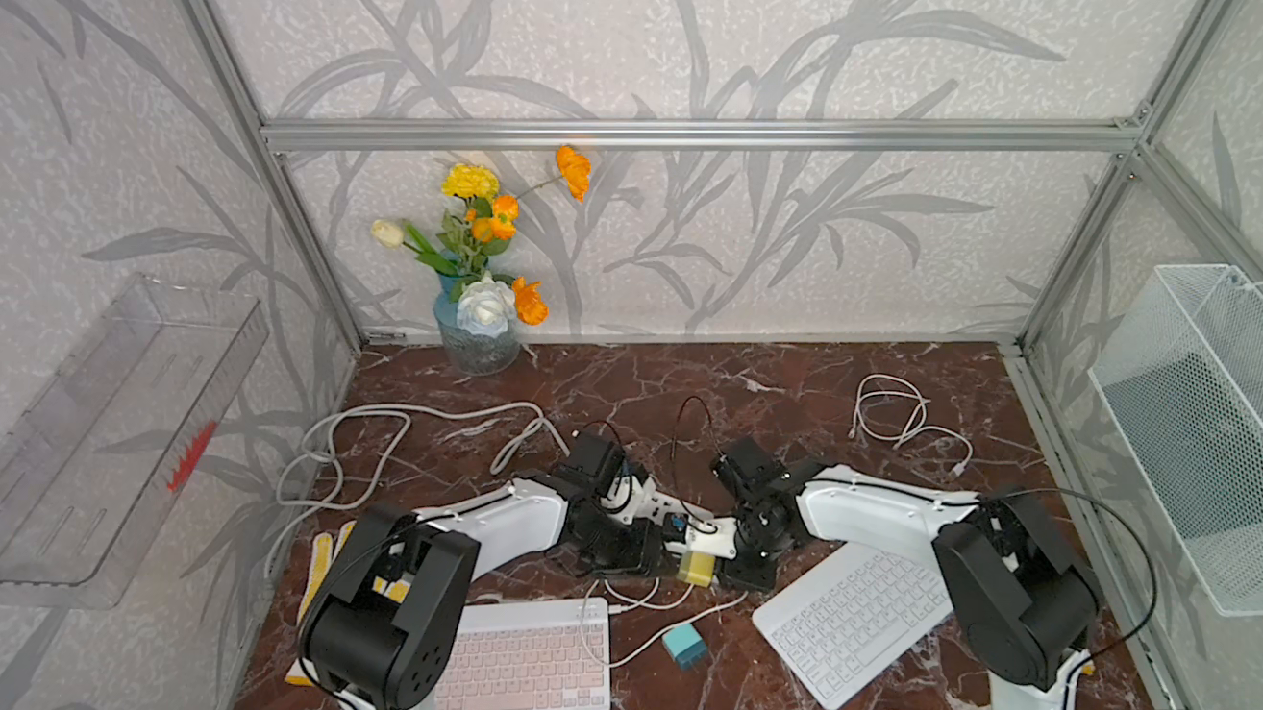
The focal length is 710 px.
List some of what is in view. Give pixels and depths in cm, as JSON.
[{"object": "white white-keyboard charging cable", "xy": [886, 409], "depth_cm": 114.2}, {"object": "grey power strip cable", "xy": [474, 402], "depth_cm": 114.9}, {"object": "glass vase with flowers", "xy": [480, 310], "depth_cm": 89.9}]
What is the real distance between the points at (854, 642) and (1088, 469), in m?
0.52
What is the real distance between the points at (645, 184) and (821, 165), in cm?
25.9
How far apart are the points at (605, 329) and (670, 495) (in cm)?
37.6
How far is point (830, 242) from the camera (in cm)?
113.0
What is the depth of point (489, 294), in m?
0.89
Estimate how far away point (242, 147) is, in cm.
94.7
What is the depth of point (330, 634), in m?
0.50
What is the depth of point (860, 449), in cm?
109.1
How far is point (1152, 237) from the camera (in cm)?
97.7
